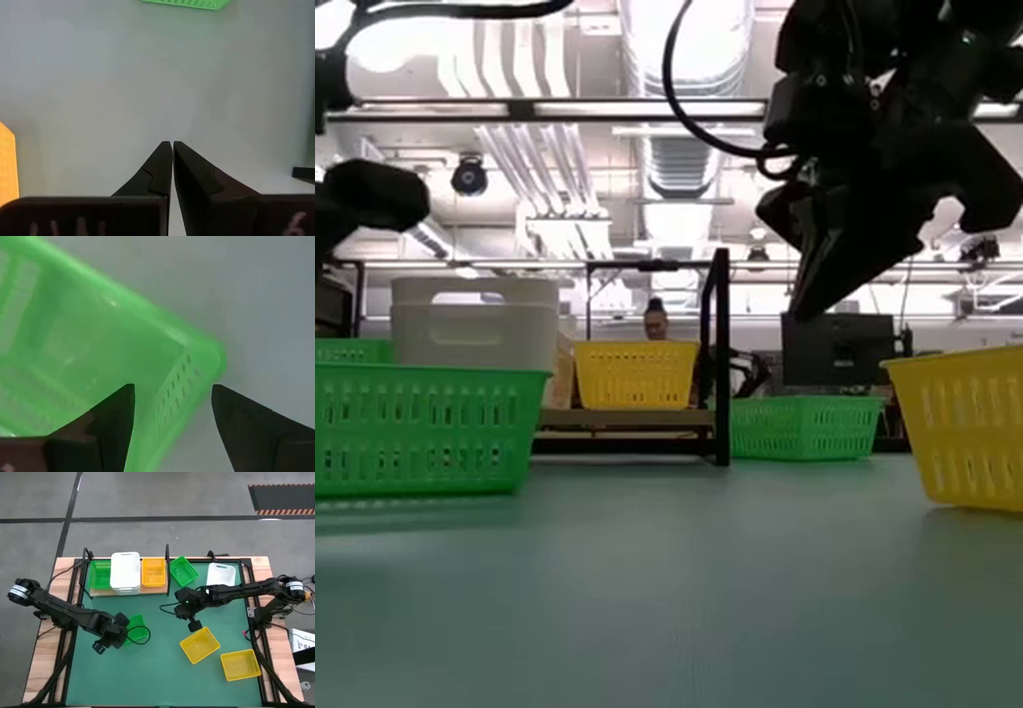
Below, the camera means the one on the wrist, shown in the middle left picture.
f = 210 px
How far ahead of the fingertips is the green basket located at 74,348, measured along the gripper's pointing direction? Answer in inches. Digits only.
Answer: 3.2
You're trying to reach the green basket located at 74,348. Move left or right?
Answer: left
